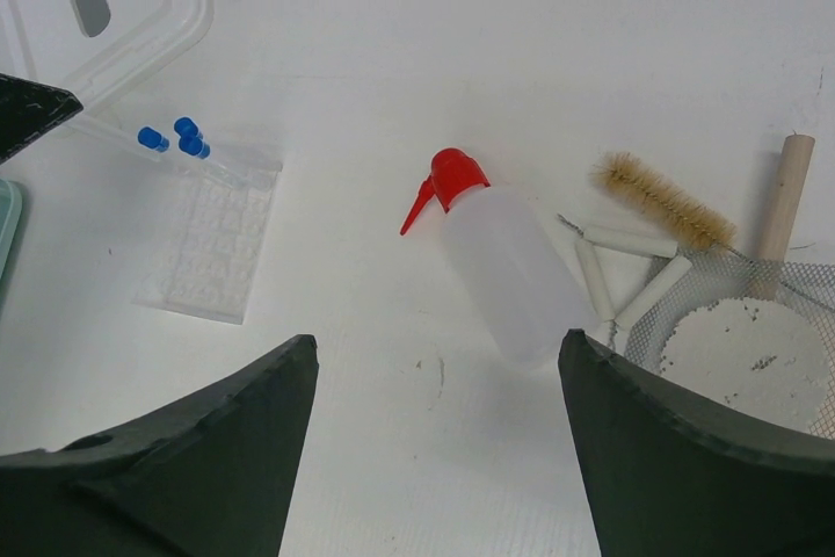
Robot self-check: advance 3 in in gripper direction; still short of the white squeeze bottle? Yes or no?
Yes
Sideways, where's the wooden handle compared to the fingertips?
7.5 in right
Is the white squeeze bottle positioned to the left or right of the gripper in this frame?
Right
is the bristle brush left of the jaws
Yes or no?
No
